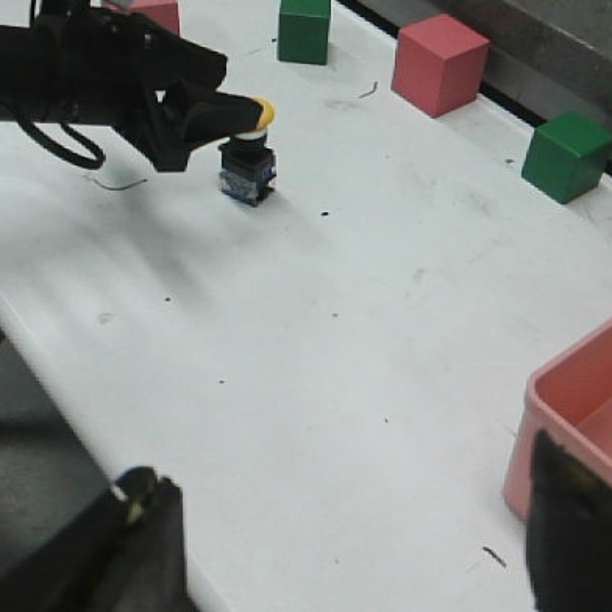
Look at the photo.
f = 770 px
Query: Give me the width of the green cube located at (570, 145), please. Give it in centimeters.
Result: 6.6
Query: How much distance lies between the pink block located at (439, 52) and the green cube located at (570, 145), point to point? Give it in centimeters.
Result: 14.8
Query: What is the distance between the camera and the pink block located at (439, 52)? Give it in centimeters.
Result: 67.4
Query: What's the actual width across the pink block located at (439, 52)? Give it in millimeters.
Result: 78
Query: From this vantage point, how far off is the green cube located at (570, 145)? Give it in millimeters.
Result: 612
